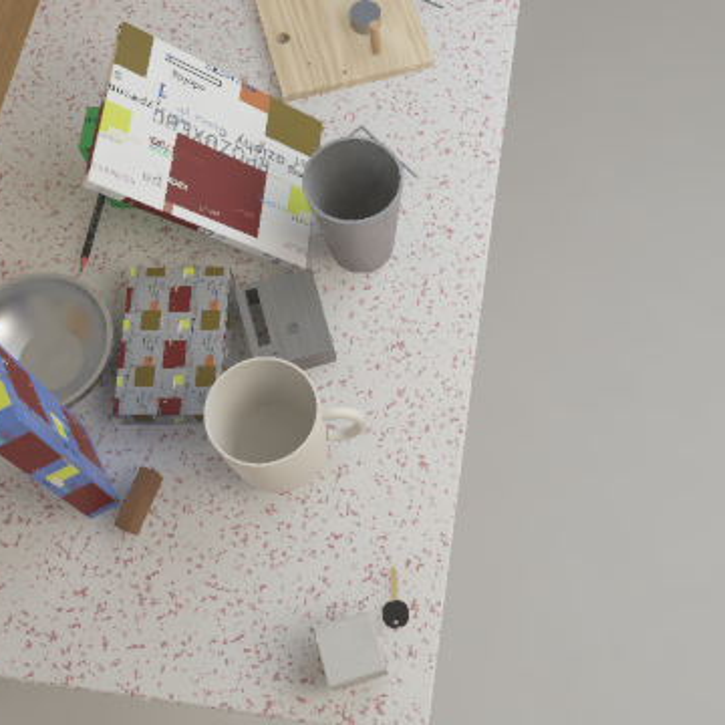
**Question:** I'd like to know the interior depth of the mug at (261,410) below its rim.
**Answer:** 9cm

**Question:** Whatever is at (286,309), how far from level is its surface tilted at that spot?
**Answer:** 0°

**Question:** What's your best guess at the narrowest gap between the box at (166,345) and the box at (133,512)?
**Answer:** 4cm

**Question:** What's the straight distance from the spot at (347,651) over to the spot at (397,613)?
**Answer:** 6cm

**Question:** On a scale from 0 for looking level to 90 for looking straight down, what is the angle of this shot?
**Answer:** 68°

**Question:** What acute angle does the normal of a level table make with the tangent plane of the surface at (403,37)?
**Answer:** 90°

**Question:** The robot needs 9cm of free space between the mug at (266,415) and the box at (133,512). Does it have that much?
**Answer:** Nope

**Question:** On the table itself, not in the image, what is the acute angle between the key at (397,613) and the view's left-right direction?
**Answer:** 88°

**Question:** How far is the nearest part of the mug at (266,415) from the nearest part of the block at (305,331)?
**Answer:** 2cm

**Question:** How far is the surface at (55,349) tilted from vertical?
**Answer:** 90°

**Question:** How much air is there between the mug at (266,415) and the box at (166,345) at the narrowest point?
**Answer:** 1cm

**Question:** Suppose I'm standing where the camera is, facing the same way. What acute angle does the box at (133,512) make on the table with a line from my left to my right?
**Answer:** 70°

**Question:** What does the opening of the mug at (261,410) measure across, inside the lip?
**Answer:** 9cm

